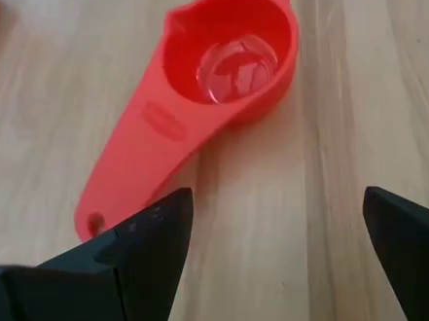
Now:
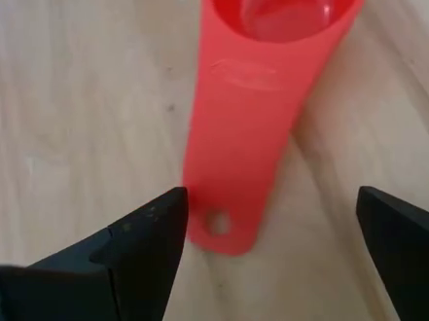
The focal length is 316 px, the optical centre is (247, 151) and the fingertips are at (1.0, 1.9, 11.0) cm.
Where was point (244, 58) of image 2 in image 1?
[163, 107]
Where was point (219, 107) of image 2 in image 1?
[129, 139]
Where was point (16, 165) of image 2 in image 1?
out of view
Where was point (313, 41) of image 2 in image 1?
[216, 109]
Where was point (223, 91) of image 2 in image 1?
[137, 128]
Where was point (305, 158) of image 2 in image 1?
[197, 202]
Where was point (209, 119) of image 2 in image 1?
[119, 146]
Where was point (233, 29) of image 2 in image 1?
[169, 82]
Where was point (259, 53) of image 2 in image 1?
[175, 106]
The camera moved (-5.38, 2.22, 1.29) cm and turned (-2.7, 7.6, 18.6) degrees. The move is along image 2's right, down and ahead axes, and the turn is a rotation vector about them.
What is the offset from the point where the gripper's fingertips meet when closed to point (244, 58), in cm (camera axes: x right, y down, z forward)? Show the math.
In image 1: (163, 107)
Lens distortion: small
Without the rotation = (163, 107) rotated by (2.7, -7.6, -18.6) degrees = (103, 127)
Disparity in x = 103 − 244 = -141 px
Pixels from centre = 103 − 247 = -144 px
Depth = (focal length × move right − pixels from centre × move ahead) / disparity = (316 × (-5.38) − (-144) × 1.29) / (-141) = (-1700.08 − (-185.76)) / (-141) = -1514.32 / (-141) = 10.7 cm
Right of the camera = (x − centre x) × depth / focal length = (244 − 247) × 10.7 / 316 = -0.1 cm
Down from the camera = (y − centre y) × depth / focal length = (58 − 151) × 10.7 / 316 = -3.1 cm
From the fingertips = (right, down, depth) − fingertips = (-0.1, -3.1, 10.7) − (1.0, 1.9, 11.0) = (-1.1, -5.0, -0.3) cm
Between the fingers? no
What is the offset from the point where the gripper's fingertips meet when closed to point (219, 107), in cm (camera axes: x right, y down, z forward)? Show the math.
In image 1: (129, 139)
Lens distortion: small
Without the rotation = (129, 139) rotated by (2.7, -7.6, -18.6) degrees = (79, 171)
Disparity in x = 79 − 219 = -140 px
Pixels from centre = 79 − 247 = -168 px
Depth = (focal length × move right − pixels from centre × move ahead) / disparity = (316 × (-5.38) − (-168) × 1.29) / (-140) = (-1700.08 − (-216.72)) / (-140) = -1483.36 / (-140) = 10.6 cm
Right of the camera = (x − centre x) × depth / focal length = (219 − 247) × 10.6 / 316 = -0.9 cm
Down from the camera = (y − centre y) × depth / focal length = (107 − 151) × 10.6 / 316 = -1.5 cm
From the fingertips = (right, down, depth) − fingertips = (-0.9, -1.5, 10.6) − (1.0, 1.9, 11.0) = (-1.9, -3.4, -0.4) cm
Between the fingers? no
